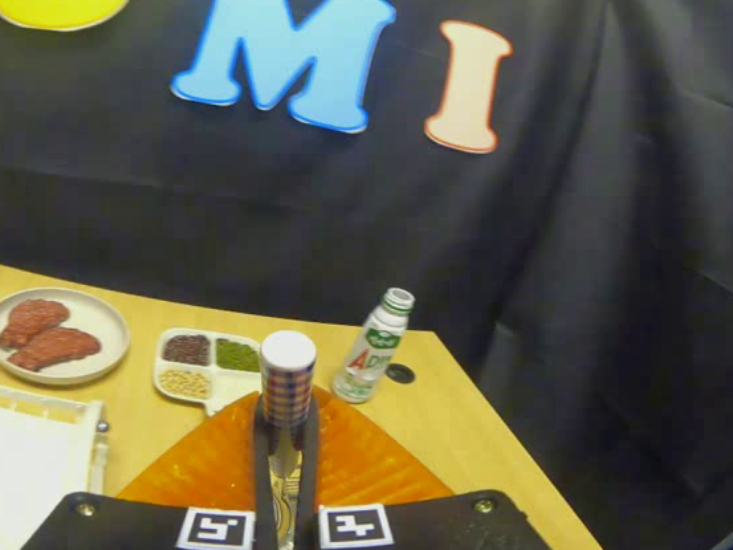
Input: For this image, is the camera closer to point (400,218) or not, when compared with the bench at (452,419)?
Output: No
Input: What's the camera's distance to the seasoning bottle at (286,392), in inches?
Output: 4.1 inches
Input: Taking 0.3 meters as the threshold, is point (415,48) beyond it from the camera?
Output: Yes
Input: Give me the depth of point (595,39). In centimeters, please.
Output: 80.4 centimeters
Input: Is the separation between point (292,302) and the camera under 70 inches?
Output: Yes
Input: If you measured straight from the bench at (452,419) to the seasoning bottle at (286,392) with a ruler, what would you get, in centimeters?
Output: 55.8 centimeters
